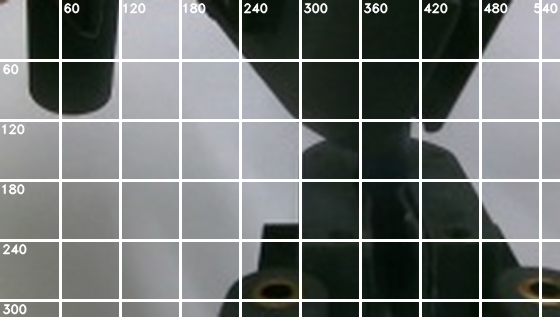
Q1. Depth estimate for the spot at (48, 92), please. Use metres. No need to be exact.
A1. 0.20 m.

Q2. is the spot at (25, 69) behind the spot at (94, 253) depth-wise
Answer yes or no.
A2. Yes.

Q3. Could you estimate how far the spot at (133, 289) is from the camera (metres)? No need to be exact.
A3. 0.25 m.

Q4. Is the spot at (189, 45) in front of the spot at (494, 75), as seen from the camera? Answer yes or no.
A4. No.

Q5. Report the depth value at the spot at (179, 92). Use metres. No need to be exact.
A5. 0.33 m.

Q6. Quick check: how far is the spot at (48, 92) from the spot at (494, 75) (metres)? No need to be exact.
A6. 0.20 m.

